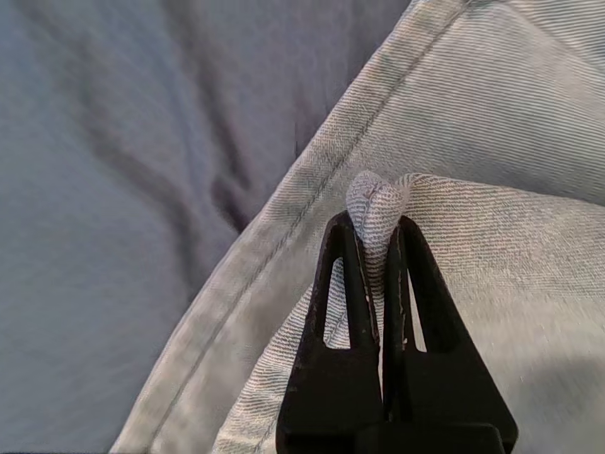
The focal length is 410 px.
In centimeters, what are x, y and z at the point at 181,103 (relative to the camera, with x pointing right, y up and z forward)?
(-5.1, 5.3, 17.6)

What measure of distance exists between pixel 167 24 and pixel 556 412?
222mm

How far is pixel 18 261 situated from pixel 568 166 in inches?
9.63

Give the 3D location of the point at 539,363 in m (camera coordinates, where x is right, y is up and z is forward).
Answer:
(0.094, -0.054, 0.154)

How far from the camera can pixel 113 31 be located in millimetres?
170

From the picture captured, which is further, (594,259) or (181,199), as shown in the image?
(181,199)

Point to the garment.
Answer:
(527,207)

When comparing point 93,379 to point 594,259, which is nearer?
point 594,259

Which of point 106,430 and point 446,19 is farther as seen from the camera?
point 106,430

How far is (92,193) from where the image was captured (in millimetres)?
187

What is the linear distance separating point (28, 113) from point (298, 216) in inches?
4.81

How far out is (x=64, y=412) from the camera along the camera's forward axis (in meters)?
0.204

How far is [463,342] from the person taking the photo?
83 mm

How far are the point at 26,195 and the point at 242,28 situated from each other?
120mm

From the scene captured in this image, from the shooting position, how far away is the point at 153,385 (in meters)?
0.190

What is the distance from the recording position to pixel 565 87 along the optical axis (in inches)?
6.05

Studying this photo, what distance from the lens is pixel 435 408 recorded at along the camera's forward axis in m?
0.069

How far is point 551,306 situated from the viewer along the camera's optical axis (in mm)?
147
